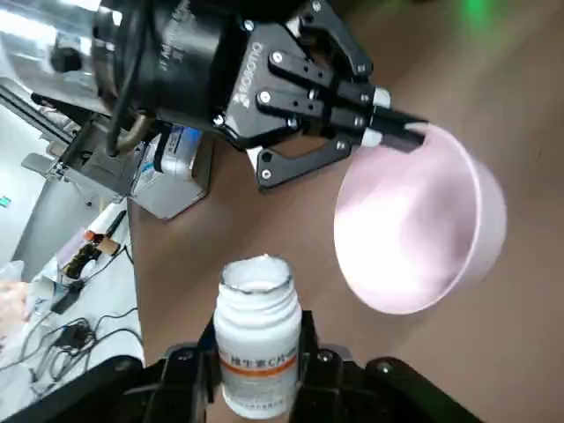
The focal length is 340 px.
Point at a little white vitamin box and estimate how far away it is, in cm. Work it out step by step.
Location: (257, 339)
Endpoints: (215, 336), (300, 336)
Size in pixels = 300 - 215 = 85 px
Physical size ≈ 3.1 cm
Distance from the camera = focal length * physical size / size in pixels = 340 * 3.1 / 85 = 12.4 cm
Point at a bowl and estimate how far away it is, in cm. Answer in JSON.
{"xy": [419, 233], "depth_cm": 23.5}
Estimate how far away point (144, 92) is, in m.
0.184
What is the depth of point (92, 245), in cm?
99.2
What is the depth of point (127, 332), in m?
0.724
